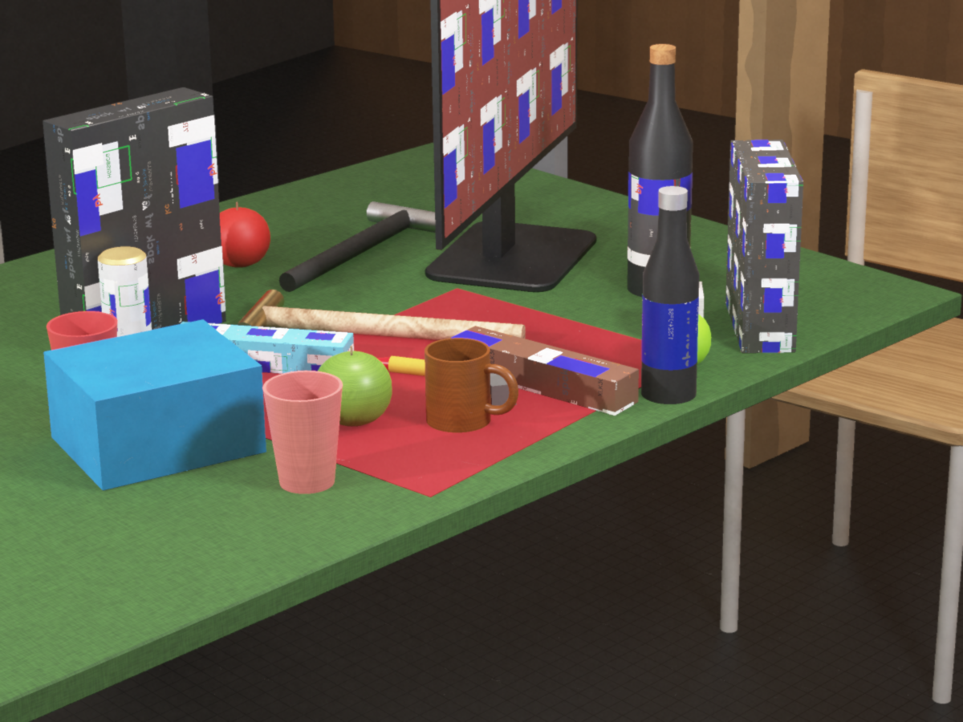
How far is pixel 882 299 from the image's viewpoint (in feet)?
8.759

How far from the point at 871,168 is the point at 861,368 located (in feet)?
1.248

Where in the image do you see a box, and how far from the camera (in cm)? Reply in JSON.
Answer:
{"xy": [763, 245], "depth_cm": 246.7}

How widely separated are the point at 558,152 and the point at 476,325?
243.0 centimetres

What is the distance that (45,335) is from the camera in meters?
2.593

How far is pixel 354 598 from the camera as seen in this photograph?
12.281 feet

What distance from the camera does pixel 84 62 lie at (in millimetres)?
6379

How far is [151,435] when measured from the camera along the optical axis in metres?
2.205

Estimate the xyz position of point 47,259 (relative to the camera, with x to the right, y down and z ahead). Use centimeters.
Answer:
(-55.5, -13.0, 284.0)

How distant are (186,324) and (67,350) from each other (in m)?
0.134

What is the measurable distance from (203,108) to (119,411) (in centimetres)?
48.0

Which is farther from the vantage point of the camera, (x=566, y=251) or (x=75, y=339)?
(x=566, y=251)

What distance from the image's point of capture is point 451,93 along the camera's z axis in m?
2.520

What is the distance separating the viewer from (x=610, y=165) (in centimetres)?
599.4

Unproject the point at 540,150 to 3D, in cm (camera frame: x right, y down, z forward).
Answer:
(7.6, -27.2, 286.5)

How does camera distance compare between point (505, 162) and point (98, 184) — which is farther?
point (505, 162)

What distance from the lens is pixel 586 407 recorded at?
2376mm
